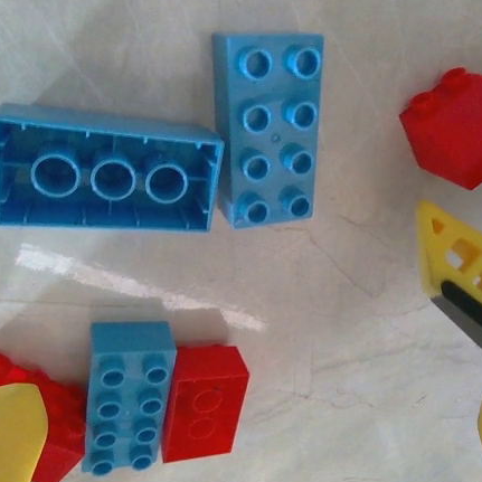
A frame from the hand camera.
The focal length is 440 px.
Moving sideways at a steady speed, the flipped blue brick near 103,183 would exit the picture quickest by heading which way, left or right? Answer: Left
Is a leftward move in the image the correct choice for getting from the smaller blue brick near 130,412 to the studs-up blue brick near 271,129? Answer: No
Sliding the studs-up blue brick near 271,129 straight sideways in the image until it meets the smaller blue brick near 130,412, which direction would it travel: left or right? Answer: Left
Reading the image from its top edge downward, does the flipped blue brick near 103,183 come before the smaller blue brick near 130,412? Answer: Yes
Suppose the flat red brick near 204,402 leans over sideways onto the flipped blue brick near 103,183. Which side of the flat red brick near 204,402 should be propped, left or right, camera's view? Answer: Left
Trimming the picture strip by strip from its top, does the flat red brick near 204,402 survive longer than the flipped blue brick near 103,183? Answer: Yes
